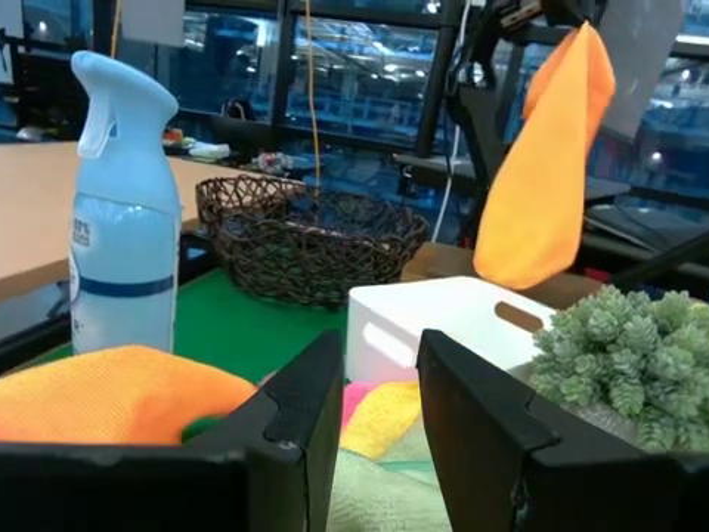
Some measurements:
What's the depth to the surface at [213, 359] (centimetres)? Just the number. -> 43.4
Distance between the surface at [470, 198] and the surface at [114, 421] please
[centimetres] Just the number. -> 99.6
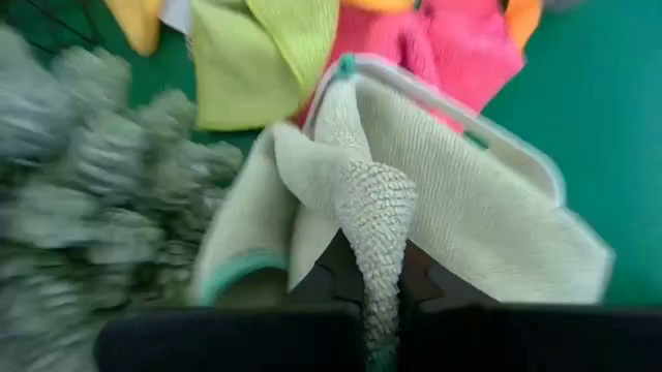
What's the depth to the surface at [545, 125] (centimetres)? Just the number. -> 26.8
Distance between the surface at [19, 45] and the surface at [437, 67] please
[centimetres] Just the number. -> 21.3
